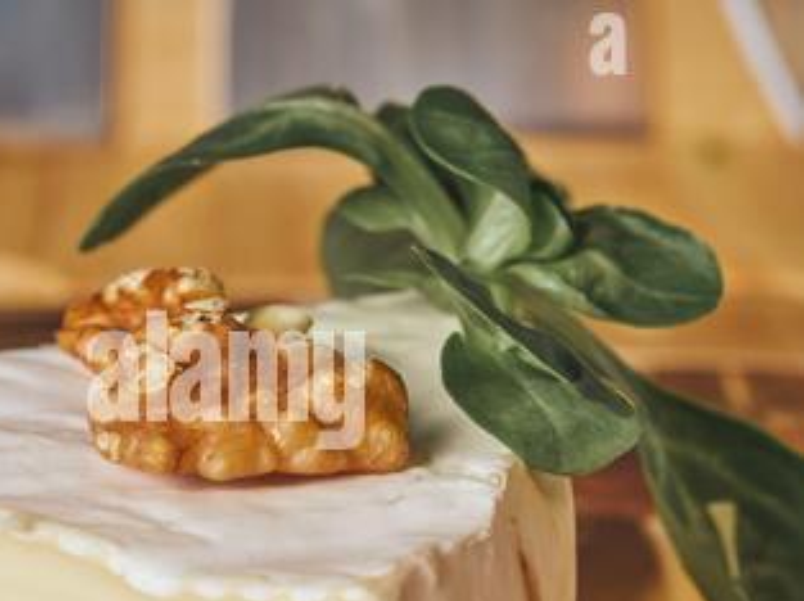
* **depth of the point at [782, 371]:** 0.42 m
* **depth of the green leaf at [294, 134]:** 0.32 m
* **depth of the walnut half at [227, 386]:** 0.29 m
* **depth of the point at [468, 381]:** 0.29 m
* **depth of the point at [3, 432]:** 0.30 m
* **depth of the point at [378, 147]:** 0.33 m
